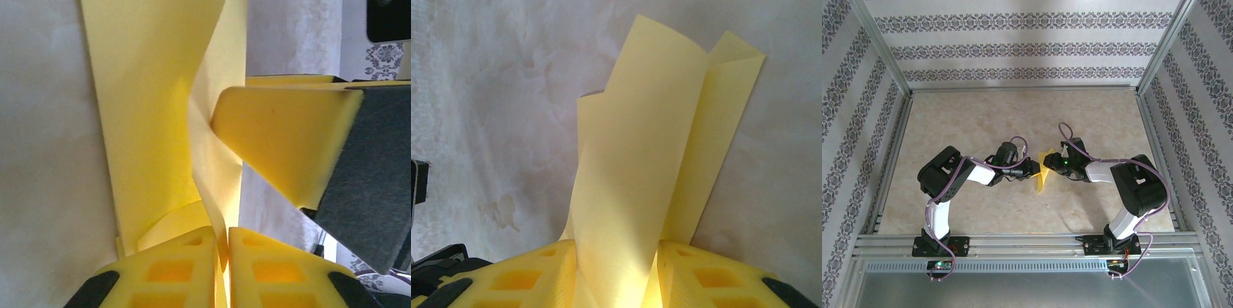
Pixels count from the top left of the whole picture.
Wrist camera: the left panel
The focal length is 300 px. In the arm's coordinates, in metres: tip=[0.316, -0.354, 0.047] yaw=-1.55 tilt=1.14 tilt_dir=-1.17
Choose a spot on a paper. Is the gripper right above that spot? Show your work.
Paper: pixel (150, 63)
Going straight down, the gripper lands at: (152, 223)
Error right in the picture ~ 0.001 m
Error up in the picture ~ 0.057 m
Picture right, in the arm's axes = (cos(yaw), sin(yaw)) = (cos(-1.55), sin(-1.55)) = (0.021, -1.000)
Picture up, in the arm's axes = (-sin(yaw), cos(yaw)) = (1.000, 0.021)
Move = error right * picture right + error up * picture up = 0.001 * (0.021, -1.000) + 0.057 * (1.000, 0.021) = (0.057, 0.000) m
Target = tip + move = (0.316, -0.354) + (0.057, 0.000) = (0.373, -0.354) m
Length of the move = sqrt(0.057**2 + 0.000**2) = 0.057 m
Lined up (within 0.02 m)? 0.057 >= 0.02, so no
